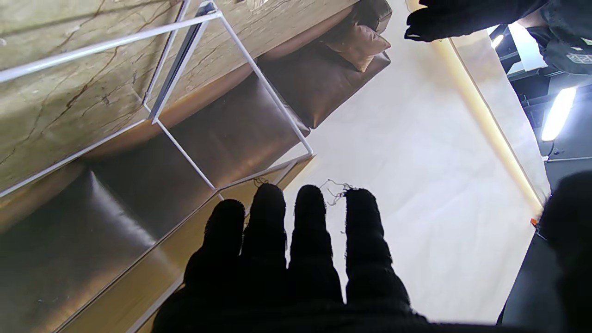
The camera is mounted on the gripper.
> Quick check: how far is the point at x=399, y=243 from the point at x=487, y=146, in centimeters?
About 57.9 cm
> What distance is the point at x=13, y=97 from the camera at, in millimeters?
About 186 mm
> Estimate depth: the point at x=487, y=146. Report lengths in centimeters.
About 93.4 cm
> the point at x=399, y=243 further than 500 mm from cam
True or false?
True
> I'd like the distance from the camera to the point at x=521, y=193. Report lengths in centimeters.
About 96.6 cm
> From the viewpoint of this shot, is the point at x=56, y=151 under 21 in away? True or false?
True
